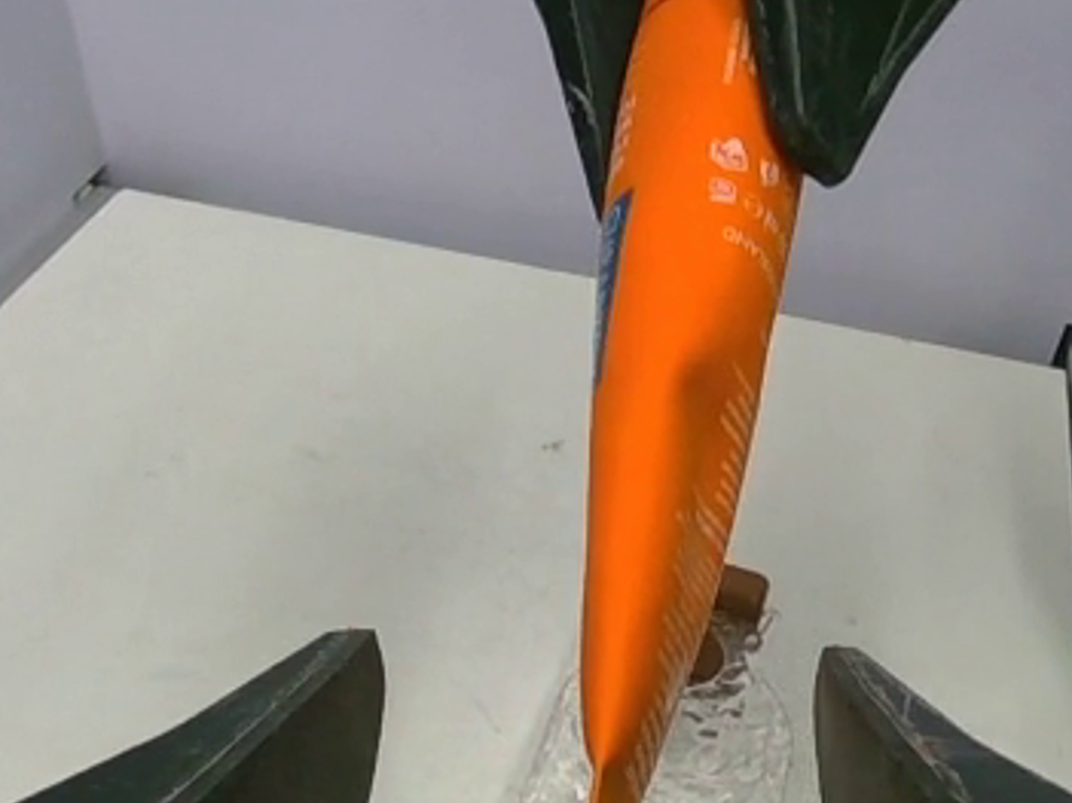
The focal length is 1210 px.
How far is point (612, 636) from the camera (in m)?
0.133
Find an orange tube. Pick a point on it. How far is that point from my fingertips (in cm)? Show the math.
Where the fingertips would meet: pixel (591, 668), depth: about 14.9 cm
Orange tube: pixel (703, 193), depth: about 15.9 cm
Ahead = object depth - fingertip depth = 15.9 - 14.9 = 1.0 cm
Right of the fingertips: about 1.5 cm
Down from the fingertips: about -6.2 cm
Distance = sqrt(ahead^2 + right^2 + down^2) = sqrt(1.0^2 + 1.5^2 + (-6.2)^2) = 6.5 cm
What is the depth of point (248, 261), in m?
0.835
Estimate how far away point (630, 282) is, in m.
0.156
